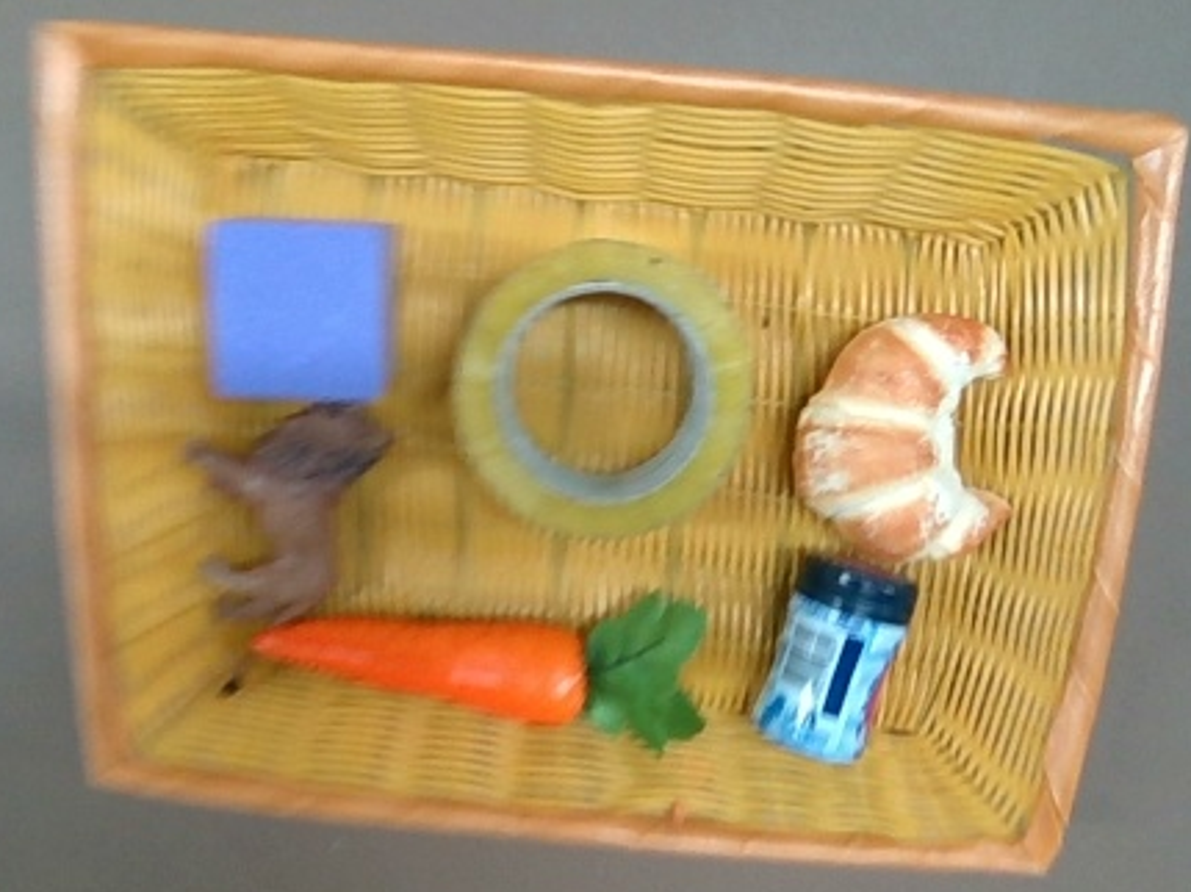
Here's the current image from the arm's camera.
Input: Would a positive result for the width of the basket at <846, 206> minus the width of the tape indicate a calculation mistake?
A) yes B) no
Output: B
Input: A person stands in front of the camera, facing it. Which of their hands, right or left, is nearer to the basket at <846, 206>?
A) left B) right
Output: A
